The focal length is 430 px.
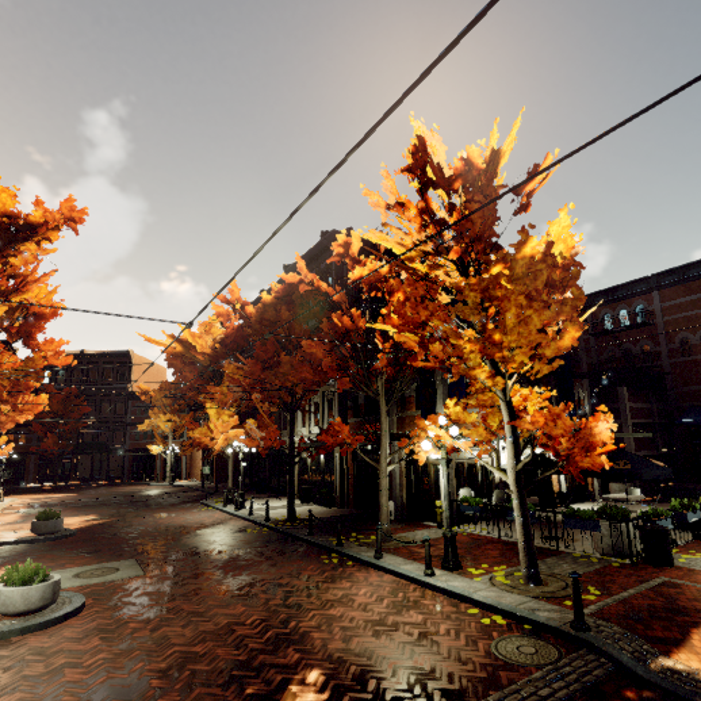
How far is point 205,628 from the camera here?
7602 mm

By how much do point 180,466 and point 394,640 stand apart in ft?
146

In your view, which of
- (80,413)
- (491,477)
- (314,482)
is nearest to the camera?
(491,477)

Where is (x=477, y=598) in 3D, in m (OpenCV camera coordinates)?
(2.46, 4.83, 8.13)

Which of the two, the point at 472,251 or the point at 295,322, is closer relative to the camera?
the point at 472,251

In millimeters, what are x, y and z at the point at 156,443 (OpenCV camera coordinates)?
(-19367, 9346, 43395)

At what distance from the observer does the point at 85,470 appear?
4721 cm

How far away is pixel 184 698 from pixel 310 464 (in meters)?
18.8

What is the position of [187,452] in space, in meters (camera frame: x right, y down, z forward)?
(-16.53, 10.46, 43.99)

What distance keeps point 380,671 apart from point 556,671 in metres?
2.42

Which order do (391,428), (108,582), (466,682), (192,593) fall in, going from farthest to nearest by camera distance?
(391,428), (108,582), (192,593), (466,682)

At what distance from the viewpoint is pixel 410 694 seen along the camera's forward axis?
17.4 ft

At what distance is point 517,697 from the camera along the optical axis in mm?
5130

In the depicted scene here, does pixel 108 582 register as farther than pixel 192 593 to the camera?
Yes

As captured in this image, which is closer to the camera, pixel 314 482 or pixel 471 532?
pixel 471 532

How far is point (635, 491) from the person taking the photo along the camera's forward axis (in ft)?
56.2

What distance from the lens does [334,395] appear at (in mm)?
22251

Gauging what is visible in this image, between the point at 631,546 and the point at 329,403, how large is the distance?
15248mm

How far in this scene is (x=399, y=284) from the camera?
10.00 metres

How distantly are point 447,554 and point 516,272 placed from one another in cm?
676

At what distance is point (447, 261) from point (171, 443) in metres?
39.5

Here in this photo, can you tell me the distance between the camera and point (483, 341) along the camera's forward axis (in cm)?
847

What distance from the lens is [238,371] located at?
82.5ft
